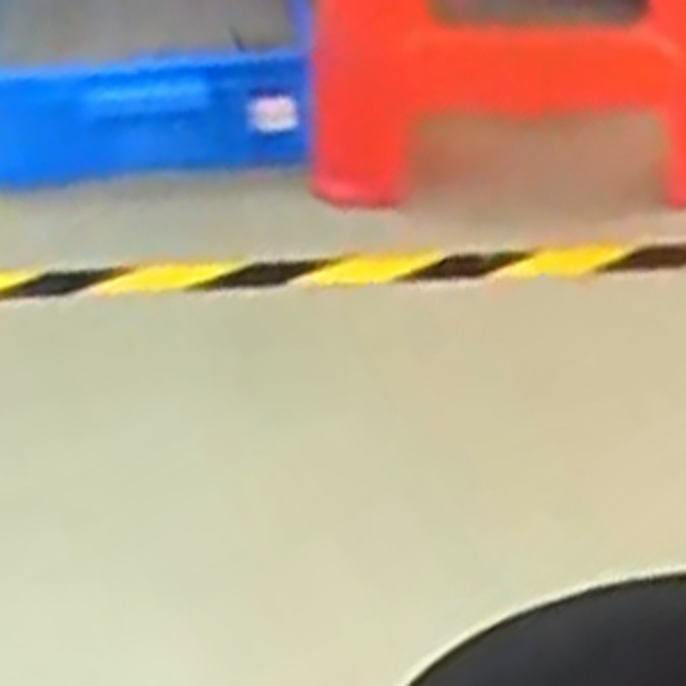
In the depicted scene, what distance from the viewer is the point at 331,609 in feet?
4.417

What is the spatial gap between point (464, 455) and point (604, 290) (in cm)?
18.3

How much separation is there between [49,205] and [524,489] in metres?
0.589

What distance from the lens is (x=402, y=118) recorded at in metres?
1.397

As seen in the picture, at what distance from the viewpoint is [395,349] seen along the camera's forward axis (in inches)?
54.82

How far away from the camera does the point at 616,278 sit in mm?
1417

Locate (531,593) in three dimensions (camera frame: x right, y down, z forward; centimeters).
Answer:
(15.0, 20.0, 136.6)

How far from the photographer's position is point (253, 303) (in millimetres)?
1409

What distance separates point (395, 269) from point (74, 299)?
27.1cm

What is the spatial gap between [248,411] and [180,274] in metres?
0.150

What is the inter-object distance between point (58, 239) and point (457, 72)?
19.93 inches

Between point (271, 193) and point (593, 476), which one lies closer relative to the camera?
point (593, 476)

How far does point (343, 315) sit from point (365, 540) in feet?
0.612

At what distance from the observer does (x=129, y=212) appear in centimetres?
169.9

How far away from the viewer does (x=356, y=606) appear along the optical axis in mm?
1342

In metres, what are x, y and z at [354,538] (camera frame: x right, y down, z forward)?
(0.009, 0.154, 1.358)

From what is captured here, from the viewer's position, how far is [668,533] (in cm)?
139.8

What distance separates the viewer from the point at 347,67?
4.343 ft

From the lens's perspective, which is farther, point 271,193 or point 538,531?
point 271,193

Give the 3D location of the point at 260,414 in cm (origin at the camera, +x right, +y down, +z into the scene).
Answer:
(-6.6, 5.8, 140.1)
